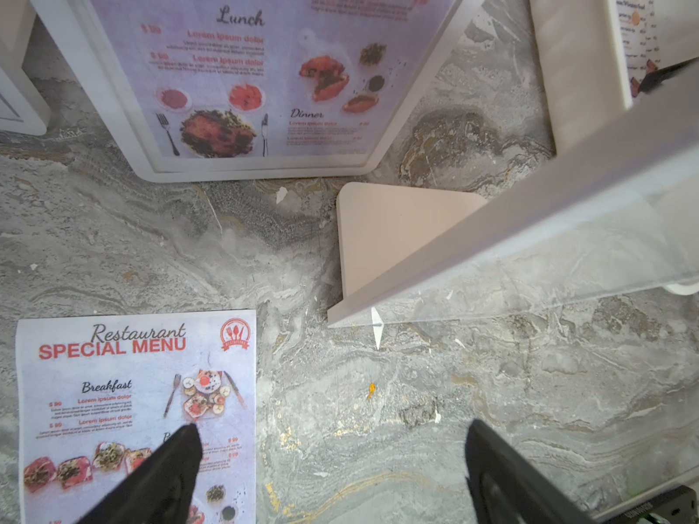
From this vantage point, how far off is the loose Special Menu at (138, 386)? Approximately 18.3 centimetres.
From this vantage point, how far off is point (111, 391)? Approximately 17.8 centimetres.
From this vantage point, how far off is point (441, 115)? Approximately 27.0 centimetres.
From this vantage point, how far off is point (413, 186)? Approximately 25.9 centimetres.
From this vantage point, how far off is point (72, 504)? Approximately 16.9 centimetres.
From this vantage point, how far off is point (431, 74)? Approximately 16.1 centimetres.
